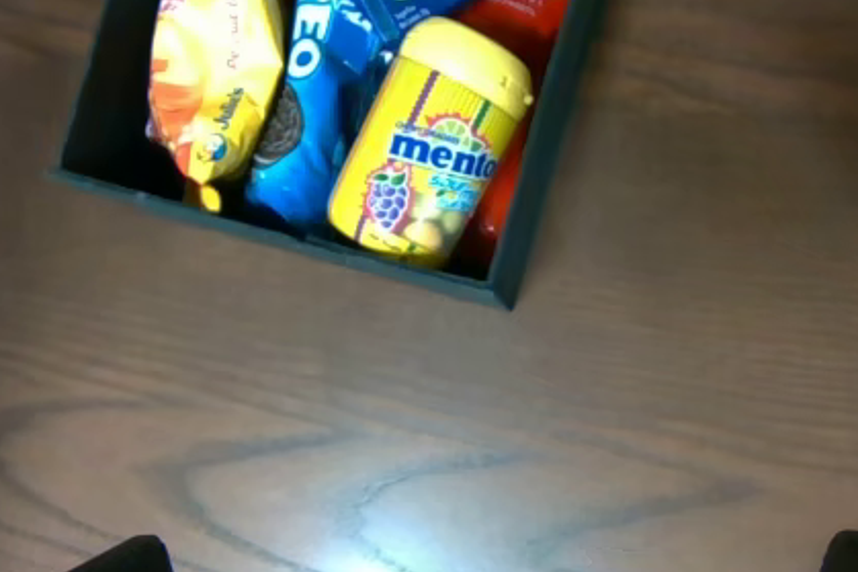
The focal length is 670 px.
Question: The lid @ (449, 48) from the container @ (113, 162), distance?
(A) 34.1 cm
(B) 16.7 cm
Answer: (B)

Question: The lid @ (449, 48) width, in centimetres?
Answer: 2.0 cm.

Question: How long does the lid @ (449, 48) measure from end to end?
(A) 19.3 cm
(B) 9.9 cm
(C) 5.1 cm
Answer: (C)

Question: depth from camera for the container @ (113, 162)
(A) 30.1 cm
(B) 14.9 cm
(C) 60.8 cm
(D) 122.9 cm
Answer: (A)

